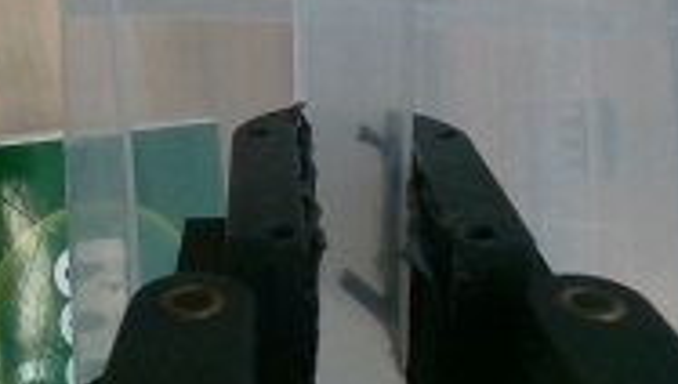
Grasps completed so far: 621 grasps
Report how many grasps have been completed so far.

621 grasps

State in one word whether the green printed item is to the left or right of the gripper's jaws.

Left

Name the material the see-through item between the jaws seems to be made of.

Translucent plastic

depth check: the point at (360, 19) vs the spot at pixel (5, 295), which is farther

the spot at pixel (5, 295)

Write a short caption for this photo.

Black gripper jaws around translucent plastic

